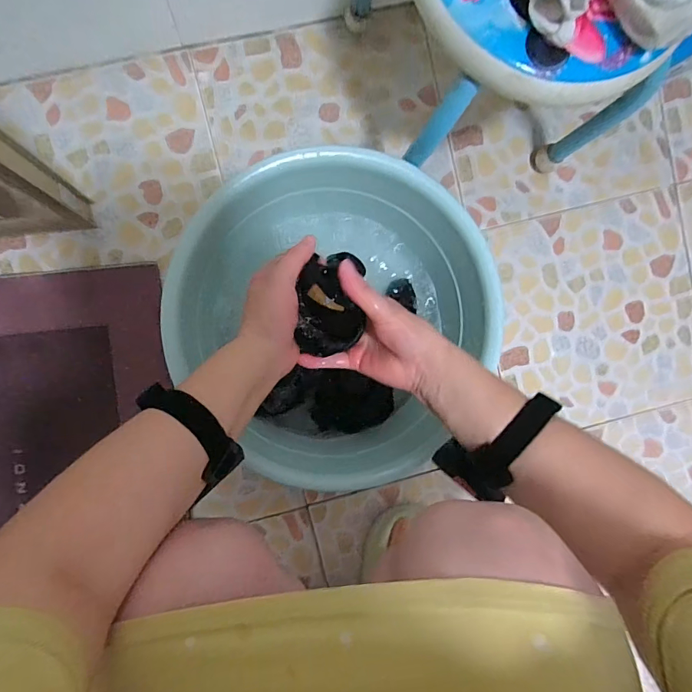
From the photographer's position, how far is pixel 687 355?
66.8 cm

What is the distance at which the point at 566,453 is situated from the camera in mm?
327

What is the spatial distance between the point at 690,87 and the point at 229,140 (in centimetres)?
64.9

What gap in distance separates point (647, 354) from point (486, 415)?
17.57 inches

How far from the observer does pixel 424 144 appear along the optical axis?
1.458ft

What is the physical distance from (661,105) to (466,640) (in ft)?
2.485

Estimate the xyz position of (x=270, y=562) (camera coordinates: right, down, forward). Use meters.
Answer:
(-0.052, 0.149, 0.287)

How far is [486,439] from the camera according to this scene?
1.158 feet

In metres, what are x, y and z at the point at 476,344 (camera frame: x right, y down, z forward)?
(0.145, 0.000, 0.501)

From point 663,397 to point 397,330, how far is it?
1.680 ft

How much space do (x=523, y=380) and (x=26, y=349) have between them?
25.99 inches

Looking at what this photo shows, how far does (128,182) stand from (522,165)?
0.525 metres

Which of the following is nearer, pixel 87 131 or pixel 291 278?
pixel 291 278

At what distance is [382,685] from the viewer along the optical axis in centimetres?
19.8

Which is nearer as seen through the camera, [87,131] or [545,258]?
[87,131]

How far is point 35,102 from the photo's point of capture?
1.771ft

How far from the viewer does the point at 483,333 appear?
0.492 metres

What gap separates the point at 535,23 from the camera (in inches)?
13.62

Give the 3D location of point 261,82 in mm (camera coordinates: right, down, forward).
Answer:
(-111, -339, 578)

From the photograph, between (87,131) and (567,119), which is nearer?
(87,131)

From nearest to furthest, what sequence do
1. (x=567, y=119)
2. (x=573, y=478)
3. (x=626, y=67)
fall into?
1. (x=573, y=478)
2. (x=626, y=67)
3. (x=567, y=119)

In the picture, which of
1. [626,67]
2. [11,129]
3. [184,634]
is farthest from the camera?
[11,129]

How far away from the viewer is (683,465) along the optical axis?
2.164ft
